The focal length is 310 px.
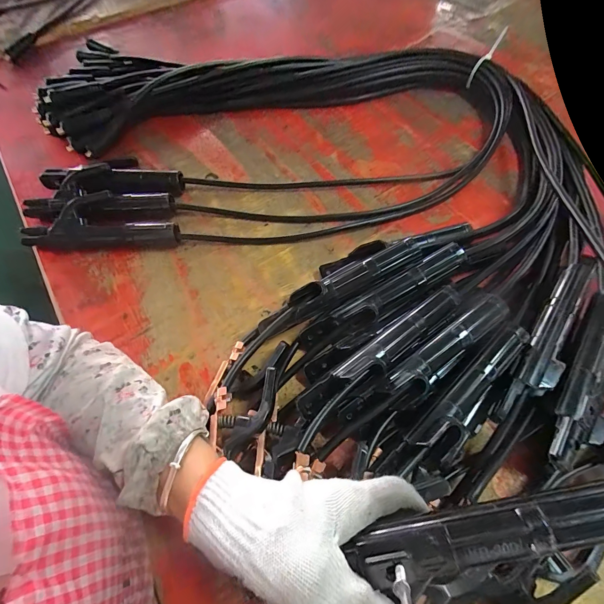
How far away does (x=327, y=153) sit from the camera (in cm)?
48.6

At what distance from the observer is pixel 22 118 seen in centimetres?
49.8

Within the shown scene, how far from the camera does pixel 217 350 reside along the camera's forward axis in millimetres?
348

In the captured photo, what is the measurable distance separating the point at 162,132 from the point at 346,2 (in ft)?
2.020

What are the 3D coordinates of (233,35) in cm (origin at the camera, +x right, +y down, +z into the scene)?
(-15.1, -58.8, 68.9)

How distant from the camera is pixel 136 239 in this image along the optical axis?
1.297 feet

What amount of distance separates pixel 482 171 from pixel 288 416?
0.431 m

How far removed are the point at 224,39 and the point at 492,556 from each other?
0.907 metres

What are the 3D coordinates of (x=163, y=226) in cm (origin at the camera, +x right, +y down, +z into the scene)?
(-17.1, -9.3, 38.5)

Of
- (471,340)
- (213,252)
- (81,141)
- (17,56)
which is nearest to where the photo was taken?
(471,340)

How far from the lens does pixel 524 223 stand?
0.386 m

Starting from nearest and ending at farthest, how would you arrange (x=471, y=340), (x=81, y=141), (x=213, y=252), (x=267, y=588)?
(x=267, y=588), (x=471, y=340), (x=213, y=252), (x=81, y=141)

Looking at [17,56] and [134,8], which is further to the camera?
[134,8]

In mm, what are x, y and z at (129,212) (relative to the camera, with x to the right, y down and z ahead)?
(-228, -118, 411)

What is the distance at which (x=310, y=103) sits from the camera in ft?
1.688

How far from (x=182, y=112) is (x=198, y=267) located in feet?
1.004

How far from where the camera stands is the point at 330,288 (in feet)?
1.088

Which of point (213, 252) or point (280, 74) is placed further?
point (280, 74)

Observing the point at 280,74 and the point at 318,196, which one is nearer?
the point at 318,196

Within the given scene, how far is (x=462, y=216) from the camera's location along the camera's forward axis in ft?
1.431

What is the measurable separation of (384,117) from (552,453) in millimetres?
497

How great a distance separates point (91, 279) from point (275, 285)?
23.0cm

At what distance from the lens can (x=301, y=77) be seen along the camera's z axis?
0.493 meters
